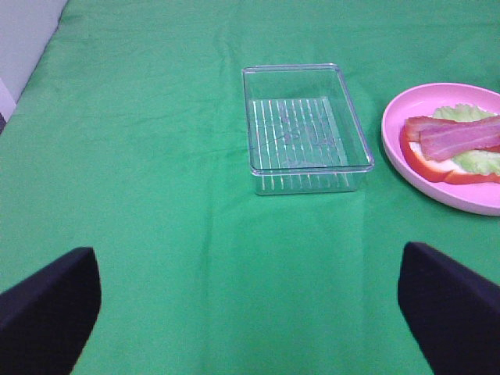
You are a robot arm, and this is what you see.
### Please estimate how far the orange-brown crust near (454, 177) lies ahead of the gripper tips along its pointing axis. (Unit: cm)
Something like 30.7 cm.

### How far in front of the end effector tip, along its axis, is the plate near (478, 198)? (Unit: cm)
29.1 cm along the approach axis.

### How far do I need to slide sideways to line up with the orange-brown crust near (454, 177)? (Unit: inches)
Estimate: 9.4 in right.

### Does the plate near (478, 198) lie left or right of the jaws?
Right for the plate near (478, 198).

